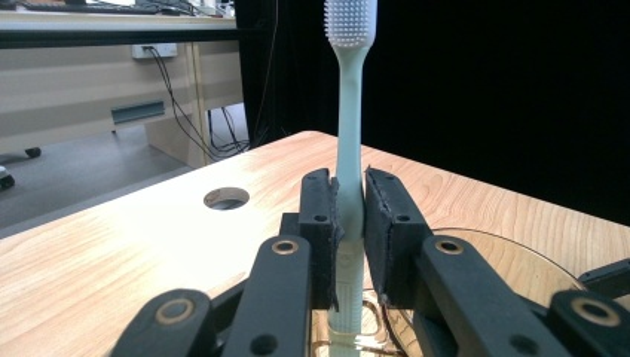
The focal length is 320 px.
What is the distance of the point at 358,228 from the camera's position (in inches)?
4.13

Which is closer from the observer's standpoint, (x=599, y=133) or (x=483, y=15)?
(x=599, y=133)

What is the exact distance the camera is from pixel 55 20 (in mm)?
950

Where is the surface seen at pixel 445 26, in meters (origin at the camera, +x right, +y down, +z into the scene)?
(0.316, -0.372, 0.781)

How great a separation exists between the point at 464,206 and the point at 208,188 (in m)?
0.292

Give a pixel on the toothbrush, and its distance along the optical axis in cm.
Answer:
[349, 171], 10.4 cm

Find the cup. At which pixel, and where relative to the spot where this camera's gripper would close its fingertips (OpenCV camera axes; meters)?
(513, 268), offset (0.082, 0.034, 0.034)

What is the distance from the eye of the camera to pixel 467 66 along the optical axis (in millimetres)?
777

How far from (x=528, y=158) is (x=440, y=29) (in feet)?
1.239

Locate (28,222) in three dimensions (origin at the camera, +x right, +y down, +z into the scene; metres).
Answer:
(-1.058, 0.161, 1.182)

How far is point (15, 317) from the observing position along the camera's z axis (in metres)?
0.211

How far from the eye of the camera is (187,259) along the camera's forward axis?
267 mm

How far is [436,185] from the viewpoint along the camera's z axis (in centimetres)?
40.6

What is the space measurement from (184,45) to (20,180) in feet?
3.189

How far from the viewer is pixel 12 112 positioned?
0.999 meters

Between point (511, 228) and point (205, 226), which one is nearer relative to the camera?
point (205, 226)

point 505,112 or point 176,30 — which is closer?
point 505,112

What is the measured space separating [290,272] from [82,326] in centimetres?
22.1

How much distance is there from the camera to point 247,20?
124.0 centimetres
